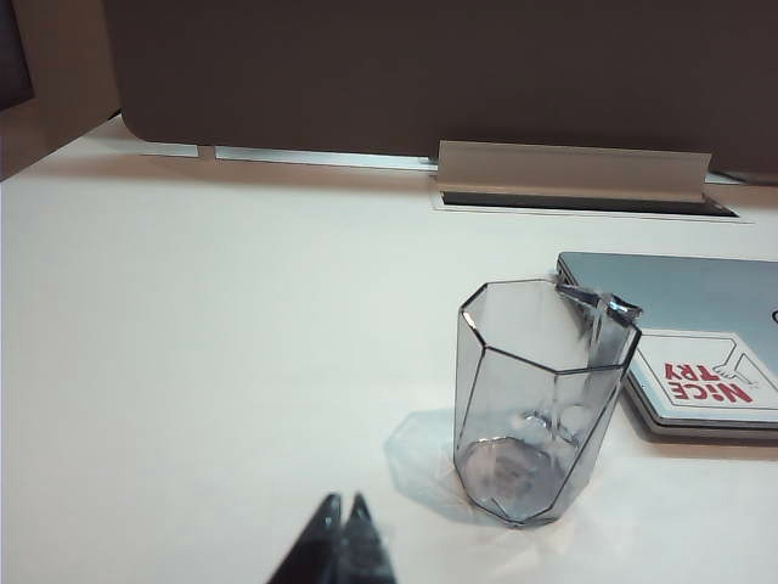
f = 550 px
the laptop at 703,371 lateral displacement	right 21 cm
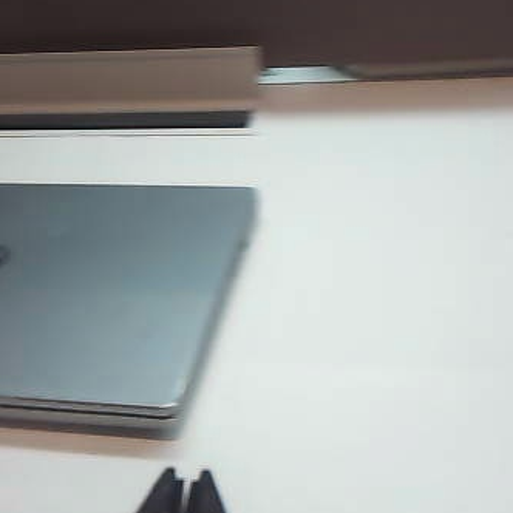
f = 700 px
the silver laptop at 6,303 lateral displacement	left 14 cm
